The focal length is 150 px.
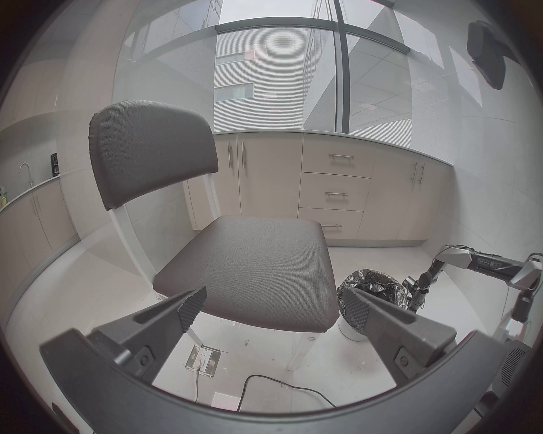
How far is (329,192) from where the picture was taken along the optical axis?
0.852 meters

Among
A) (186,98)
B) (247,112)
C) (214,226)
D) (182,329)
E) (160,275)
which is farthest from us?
(247,112)

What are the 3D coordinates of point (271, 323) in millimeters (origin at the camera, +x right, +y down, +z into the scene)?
(0, 160, 192)

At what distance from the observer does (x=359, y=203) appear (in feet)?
2.828

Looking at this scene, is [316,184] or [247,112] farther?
[247,112]

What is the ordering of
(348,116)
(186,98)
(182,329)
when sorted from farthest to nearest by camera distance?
1. (348,116)
2. (186,98)
3. (182,329)

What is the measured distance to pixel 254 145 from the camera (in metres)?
0.776

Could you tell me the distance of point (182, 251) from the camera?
0.327 meters

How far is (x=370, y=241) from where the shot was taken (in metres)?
1.027

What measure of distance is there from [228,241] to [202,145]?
0.968 feet

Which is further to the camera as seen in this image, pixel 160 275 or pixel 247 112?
pixel 247 112

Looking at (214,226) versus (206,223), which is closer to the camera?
(214,226)

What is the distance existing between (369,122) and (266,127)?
3.052 ft

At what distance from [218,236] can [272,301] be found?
0.811 ft

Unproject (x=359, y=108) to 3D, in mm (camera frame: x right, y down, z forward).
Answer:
(755, -945, 963)

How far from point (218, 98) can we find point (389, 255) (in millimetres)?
2026

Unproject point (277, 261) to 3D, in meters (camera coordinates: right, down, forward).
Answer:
(0.013, 0.093, 0.304)

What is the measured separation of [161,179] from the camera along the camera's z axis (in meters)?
0.257

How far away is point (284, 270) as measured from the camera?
0.277m

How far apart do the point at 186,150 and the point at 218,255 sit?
0.277 meters

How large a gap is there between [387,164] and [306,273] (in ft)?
2.987

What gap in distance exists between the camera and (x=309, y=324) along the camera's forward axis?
0.613 ft

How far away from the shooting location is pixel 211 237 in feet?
1.273
